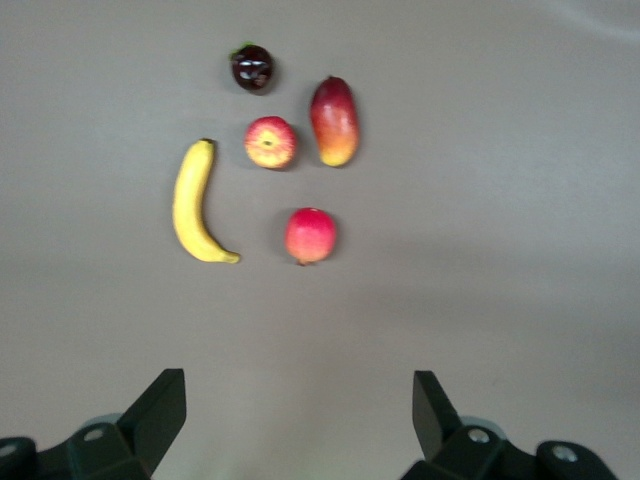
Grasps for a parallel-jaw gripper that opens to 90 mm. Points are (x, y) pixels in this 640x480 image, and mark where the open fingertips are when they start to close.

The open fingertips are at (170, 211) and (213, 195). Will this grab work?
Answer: Yes

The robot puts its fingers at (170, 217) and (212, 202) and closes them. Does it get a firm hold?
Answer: Yes

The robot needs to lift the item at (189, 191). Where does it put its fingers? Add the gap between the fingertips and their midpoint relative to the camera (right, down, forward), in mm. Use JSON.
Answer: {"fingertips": [[171, 211], [210, 204]], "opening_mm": 62, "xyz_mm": [-205, -56, 601]}

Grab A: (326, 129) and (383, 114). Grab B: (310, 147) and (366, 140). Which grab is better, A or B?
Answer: B

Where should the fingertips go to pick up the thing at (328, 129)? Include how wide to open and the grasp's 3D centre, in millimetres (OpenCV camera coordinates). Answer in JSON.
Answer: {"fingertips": [[305, 129], [362, 116]], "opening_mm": 86, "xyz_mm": [16, -176, 564]}

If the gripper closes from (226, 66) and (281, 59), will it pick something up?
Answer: Yes

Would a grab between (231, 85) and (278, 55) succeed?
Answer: Yes

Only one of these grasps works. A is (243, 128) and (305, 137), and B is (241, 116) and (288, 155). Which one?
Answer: A

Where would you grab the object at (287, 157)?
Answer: [[252, 167], [292, 119]]

